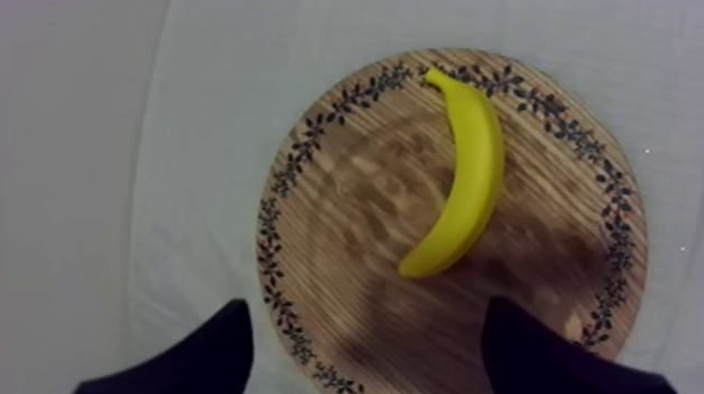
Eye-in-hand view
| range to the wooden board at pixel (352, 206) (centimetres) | 36.6 |
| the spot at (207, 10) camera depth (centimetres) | 44.5 |
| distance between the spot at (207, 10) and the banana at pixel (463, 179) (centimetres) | 35.4 |
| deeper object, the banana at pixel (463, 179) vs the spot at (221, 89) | spot at (221, 89) |
